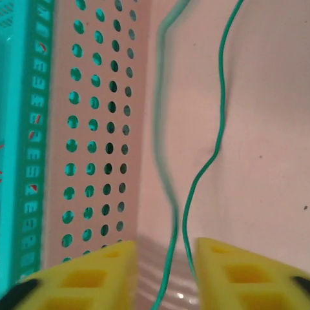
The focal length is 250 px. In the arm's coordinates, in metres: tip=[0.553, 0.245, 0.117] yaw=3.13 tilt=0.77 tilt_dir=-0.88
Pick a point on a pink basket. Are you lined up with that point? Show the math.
Pink basket: at (94, 128)
Where the gripper would land if lowered vertically: (235, 220)
Offset right in the picture ≈ -0.077 m
Offset up in the picture ≈ 0.063 m
Picture right, in the arm's axes = (cos(yaw), sin(yaw)) = (cos(3.13), sin(3.13)) = (-1.000, 0.012)
Picture up, in the arm's axes = (-sin(yaw), cos(yaw)) = (-0.012, -1.000)
Move = offset right · picture right + offset up · picture up = -0.077 · (-1.000, 0.012) + 0.063 · (-0.012, -1.000) = (0.076, -0.064) m
Target = tip + move = (0.553, 0.245) + (0.076, -0.064) = (0.629, 0.181) m
Length of the move = √(0.076² + (-0.064)²) = 0.099 m
Lined up (within 0.02 m)? 0.099 ≥ 0.02, so no
